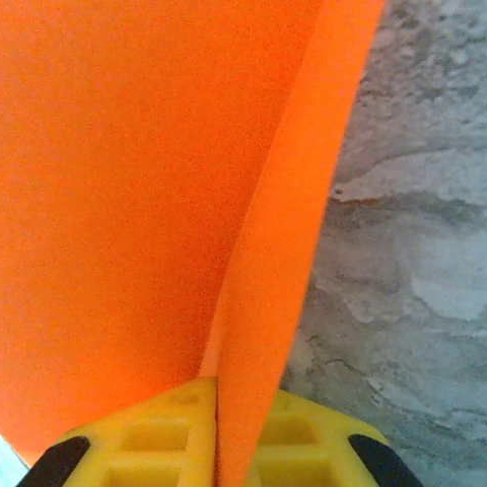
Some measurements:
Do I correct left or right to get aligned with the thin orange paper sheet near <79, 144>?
Left
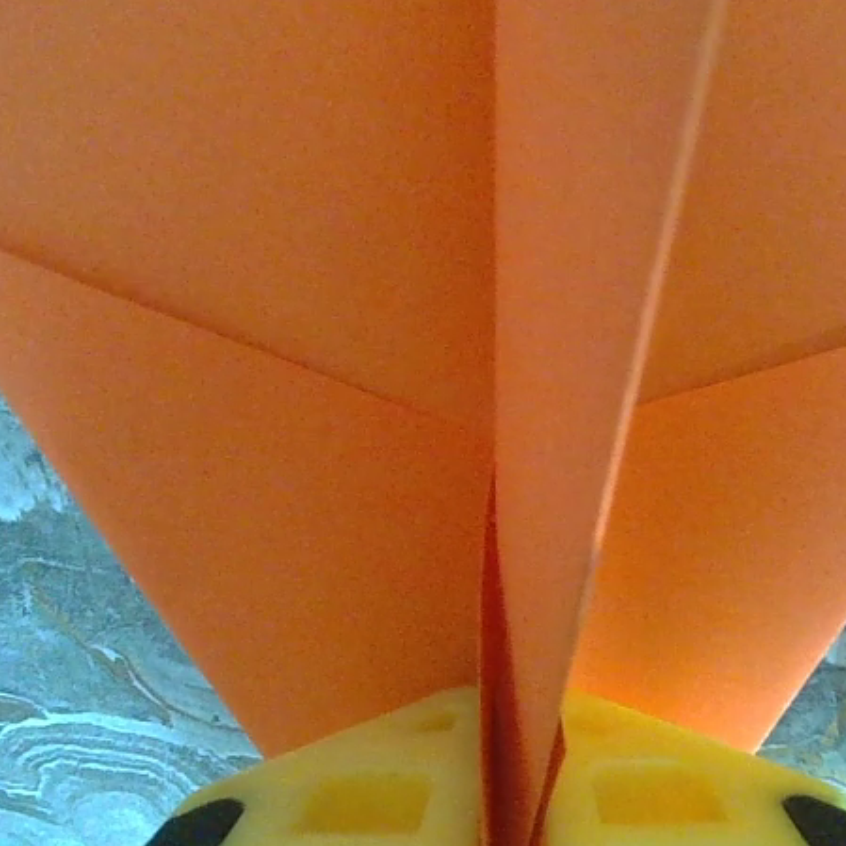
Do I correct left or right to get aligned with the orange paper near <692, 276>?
Right
